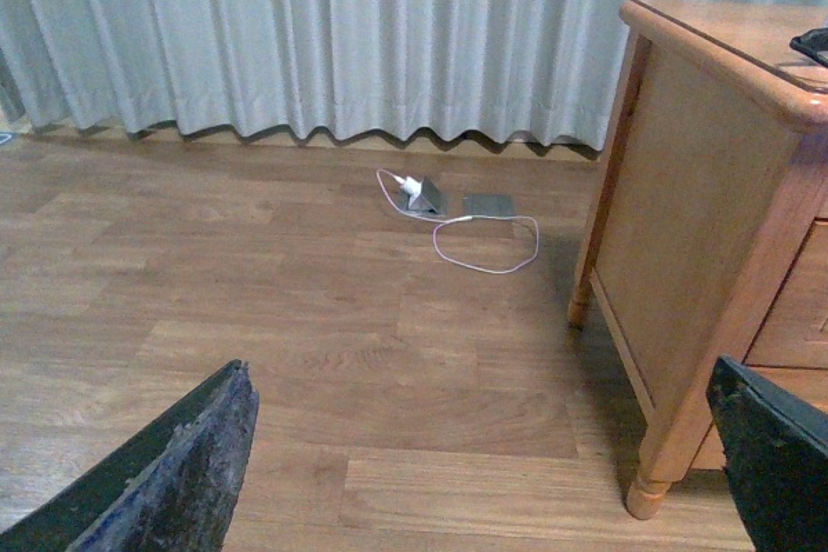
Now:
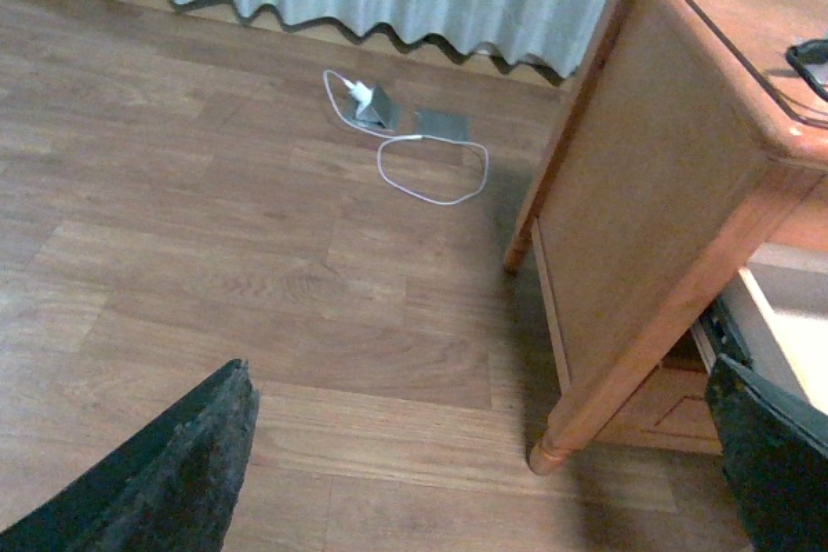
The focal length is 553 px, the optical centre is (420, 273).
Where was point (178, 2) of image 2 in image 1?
[244, 135]
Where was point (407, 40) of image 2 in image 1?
[447, 138]
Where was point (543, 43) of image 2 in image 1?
[573, 123]
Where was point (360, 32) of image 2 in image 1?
[404, 137]
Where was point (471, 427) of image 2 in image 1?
[560, 476]
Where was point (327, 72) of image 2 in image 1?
[379, 171]
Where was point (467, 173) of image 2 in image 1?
[519, 243]
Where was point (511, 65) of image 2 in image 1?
[546, 147]
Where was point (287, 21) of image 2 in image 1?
[338, 137]
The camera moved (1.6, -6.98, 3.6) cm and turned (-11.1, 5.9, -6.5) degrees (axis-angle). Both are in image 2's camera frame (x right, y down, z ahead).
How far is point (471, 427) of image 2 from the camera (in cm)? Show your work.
Same point in image 1: (560, 476)
Lens distortion: small
Without the rotation = (560, 476) rotated by (11.1, -5.9, 6.5) degrees = (479, 369)
Disparity in y = 369 - 427 = -58 px
Pixels from centre = 369 - 273 = 96 px
Depth = (focal length * move down - pixels from centre * move ahead) / disparity = (553 * (-6.98) - 96 * 3.6) / (-58) = (-3859.94 - 345.6) / (-58) = -4205.54 / (-58) = 72.5 cm
